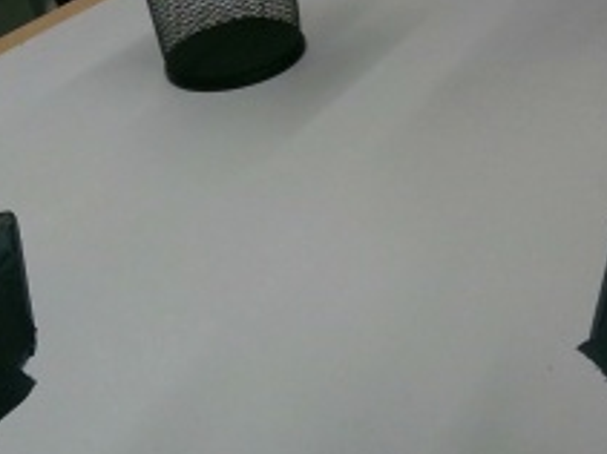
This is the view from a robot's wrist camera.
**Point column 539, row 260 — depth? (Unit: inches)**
8.3 in

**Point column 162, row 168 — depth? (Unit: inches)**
11.5 in

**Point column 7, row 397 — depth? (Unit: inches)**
3.3 in

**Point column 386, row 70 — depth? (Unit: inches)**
13.2 in

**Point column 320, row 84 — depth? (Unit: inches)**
13.1 in

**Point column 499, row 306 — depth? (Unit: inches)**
7.8 in

